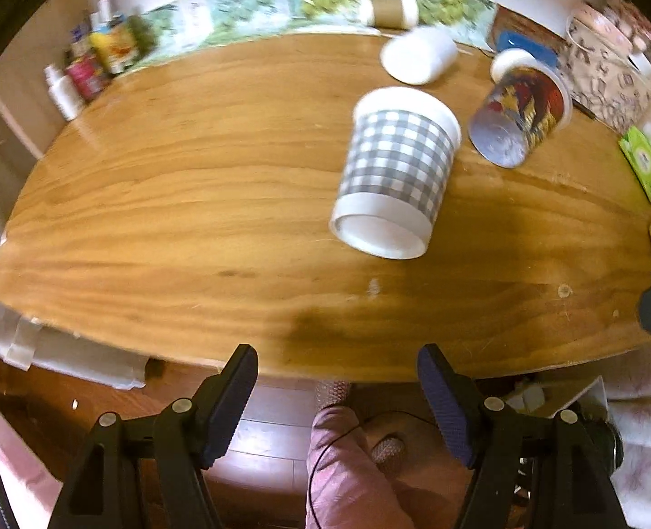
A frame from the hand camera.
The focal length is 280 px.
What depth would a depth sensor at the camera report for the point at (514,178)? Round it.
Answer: approx. 20 centimetres
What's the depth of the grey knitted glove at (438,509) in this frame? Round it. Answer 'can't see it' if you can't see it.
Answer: can't see it
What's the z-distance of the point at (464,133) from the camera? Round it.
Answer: approx. 22 centimetres
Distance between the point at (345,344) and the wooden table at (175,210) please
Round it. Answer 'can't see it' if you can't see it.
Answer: approx. 16 centimetres
